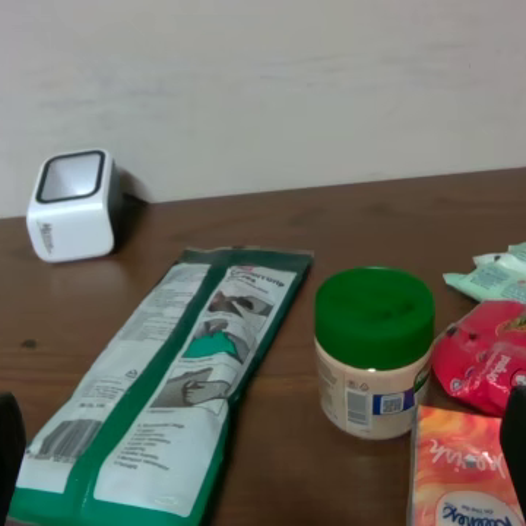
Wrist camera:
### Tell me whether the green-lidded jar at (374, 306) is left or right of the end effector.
Right.

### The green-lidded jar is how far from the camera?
~25.5 cm.

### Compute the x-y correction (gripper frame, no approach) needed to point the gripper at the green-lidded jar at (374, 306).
Right 6.3 cm, down 5.7 cm.

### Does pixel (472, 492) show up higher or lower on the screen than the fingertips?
Lower.

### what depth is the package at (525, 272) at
~36.3 cm.

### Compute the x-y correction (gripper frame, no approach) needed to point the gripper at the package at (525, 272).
Right 20.6 cm, down 8.8 cm.

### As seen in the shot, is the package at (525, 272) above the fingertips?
Yes.

